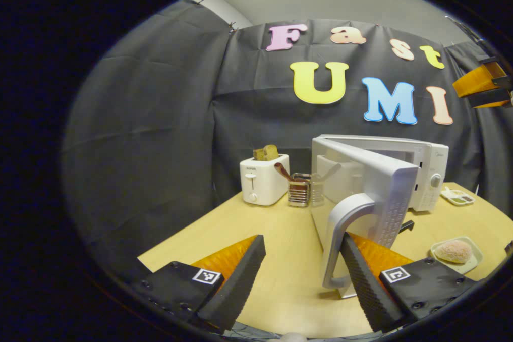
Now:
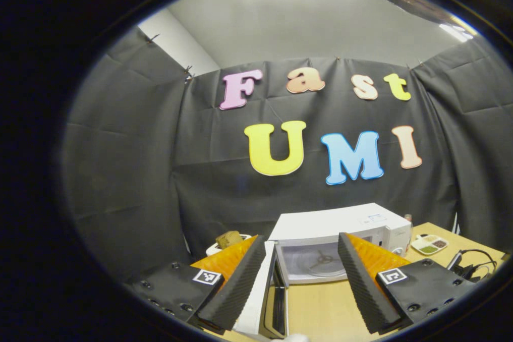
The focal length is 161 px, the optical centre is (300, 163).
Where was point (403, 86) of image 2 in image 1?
[437, 57]
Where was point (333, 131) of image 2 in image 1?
[373, 76]
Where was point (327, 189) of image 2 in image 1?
[363, 124]
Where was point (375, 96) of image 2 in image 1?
[411, 58]
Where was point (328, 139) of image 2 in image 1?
[368, 81]
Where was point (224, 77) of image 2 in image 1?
[270, 28]
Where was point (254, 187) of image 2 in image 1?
[294, 115]
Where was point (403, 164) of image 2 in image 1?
[435, 119]
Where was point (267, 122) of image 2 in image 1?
[312, 61]
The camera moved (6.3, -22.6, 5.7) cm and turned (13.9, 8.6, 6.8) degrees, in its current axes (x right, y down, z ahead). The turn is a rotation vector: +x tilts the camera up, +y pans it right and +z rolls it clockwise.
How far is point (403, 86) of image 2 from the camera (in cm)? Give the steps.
Same point in image 1: (437, 57)
Lens distortion: too large to triangulate
Depth by eye ≈ 101.2 cm
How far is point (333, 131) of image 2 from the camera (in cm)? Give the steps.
Same point in image 1: (373, 76)
Lens distortion: too large to triangulate
Depth by eye ≈ 92.3 cm
